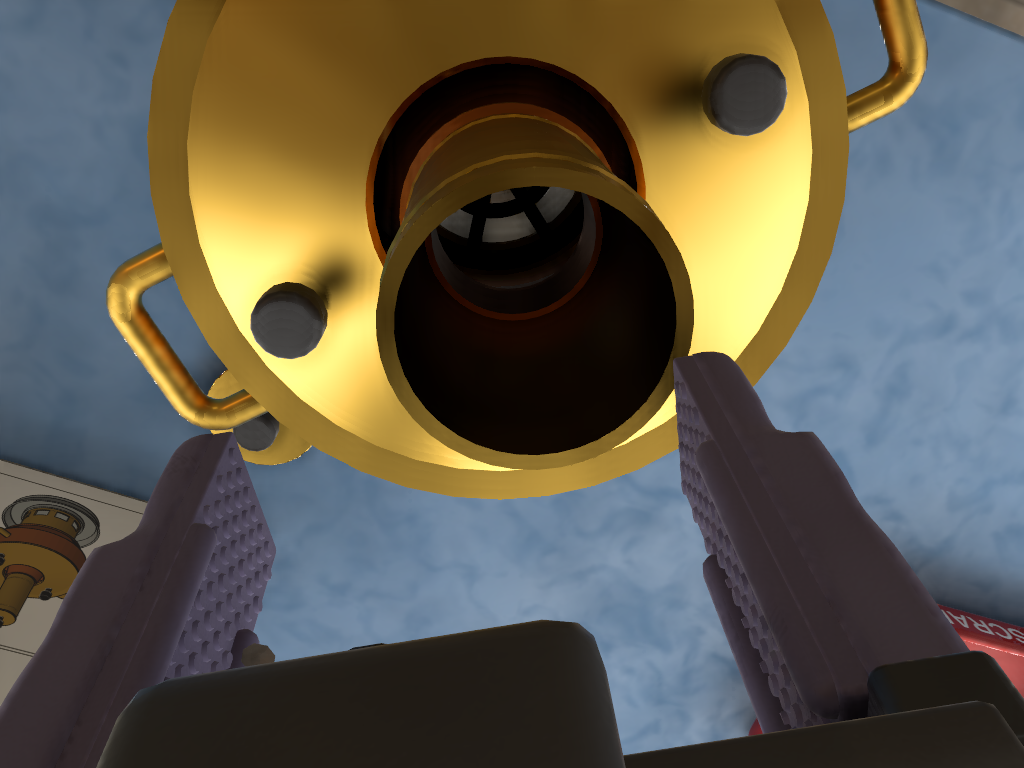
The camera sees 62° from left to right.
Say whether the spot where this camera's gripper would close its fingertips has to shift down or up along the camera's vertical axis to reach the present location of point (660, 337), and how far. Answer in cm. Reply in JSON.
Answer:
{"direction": "up", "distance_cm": 2.3}

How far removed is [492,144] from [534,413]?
0.057 meters

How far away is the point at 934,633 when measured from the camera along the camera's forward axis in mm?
88

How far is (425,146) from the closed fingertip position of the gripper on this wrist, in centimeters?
11.5

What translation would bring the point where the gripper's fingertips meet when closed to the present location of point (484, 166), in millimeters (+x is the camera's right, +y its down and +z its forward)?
(4, -53, -4)

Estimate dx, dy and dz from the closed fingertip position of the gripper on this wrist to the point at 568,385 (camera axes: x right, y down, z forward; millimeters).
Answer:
(21, -13, 35)

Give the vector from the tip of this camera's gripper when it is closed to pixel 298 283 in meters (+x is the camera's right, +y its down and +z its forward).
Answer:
(-0.057, -0.045, 0.105)

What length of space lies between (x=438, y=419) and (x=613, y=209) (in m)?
0.083

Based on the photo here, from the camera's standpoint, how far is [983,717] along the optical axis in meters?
0.068

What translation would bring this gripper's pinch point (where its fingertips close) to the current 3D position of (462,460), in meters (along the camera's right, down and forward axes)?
(-0.009, 0.014, 0.152)

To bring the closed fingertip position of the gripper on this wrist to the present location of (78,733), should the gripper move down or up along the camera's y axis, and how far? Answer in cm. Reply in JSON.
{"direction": "down", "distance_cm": 2.5}

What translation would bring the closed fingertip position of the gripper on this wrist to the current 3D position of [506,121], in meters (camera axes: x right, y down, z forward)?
(0.007, -0.080, 0.058)

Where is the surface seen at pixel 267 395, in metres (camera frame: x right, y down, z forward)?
(-0.085, 0.004, 0.297)

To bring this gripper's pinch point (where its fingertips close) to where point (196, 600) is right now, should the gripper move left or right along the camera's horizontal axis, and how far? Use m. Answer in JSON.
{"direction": "left", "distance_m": 0.038}

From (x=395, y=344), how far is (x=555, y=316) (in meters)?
0.088

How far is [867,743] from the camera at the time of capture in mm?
68

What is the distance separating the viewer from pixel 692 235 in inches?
10.70

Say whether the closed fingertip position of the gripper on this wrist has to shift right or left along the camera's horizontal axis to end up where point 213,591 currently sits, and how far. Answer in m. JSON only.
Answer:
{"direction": "left", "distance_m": 0.037}

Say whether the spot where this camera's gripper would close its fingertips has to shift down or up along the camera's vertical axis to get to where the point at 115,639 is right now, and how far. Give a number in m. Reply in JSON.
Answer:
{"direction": "down", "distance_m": 0.019}

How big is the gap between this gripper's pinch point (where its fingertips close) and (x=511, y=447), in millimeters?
13
